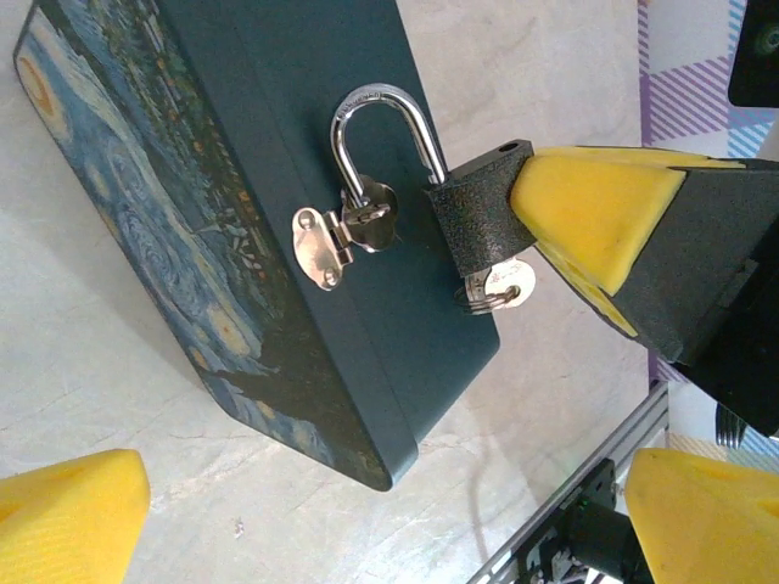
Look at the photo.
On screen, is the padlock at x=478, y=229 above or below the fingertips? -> In the photo, the padlock at x=478, y=229 is above the fingertips.
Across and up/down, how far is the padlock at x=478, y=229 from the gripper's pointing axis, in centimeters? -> In the gripper frame, pointing the fingers straight at the padlock at x=478, y=229 calls for a shift of 2.6 cm to the right and 3.0 cm up.
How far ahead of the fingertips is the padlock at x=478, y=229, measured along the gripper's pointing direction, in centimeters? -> Measured along the approach axis, the fingertips are short of the padlock at x=478, y=229 by 6.1 cm.
